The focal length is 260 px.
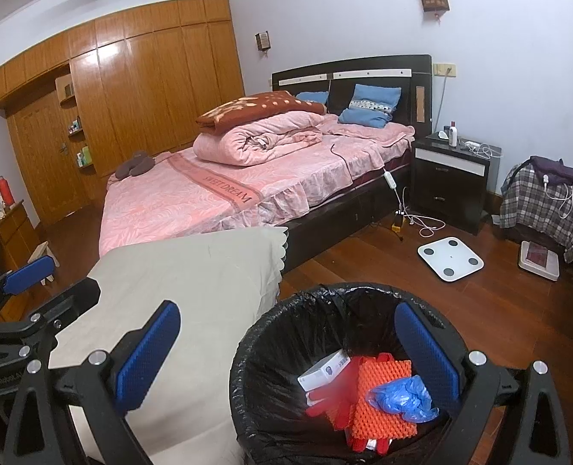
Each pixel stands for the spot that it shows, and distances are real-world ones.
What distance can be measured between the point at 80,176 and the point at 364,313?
3.810 meters

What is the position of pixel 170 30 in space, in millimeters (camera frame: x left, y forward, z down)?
(1509, 2393, -2613)

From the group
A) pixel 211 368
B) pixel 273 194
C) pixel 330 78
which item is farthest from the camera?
pixel 330 78

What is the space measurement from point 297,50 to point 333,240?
2.081 metres

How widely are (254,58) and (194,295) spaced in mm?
3337

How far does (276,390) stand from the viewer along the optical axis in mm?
349

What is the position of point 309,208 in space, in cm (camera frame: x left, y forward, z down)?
(-11.0, 124.7, -11.2)

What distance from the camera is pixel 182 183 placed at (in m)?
1.334

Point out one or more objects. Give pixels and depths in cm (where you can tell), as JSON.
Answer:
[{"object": "mesh", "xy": [377, 417]}, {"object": "box", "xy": [322, 371], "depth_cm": 37.9}, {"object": "crumpled blue glove", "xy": [402, 397], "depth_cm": 29.9}, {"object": "bin", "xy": [287, 434], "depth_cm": 25.9}]

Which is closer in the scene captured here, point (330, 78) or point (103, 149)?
point (330, 78)

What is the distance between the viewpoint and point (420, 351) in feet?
0.297

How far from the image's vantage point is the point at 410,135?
1.538 meters

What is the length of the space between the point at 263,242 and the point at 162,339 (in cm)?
53.6

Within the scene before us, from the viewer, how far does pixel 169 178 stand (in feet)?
4.850

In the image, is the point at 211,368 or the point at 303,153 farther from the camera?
the point at 303,153

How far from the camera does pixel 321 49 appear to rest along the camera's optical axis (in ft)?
6.501

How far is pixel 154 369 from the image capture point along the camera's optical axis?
88mm

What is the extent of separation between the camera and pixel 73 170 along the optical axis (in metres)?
2.727
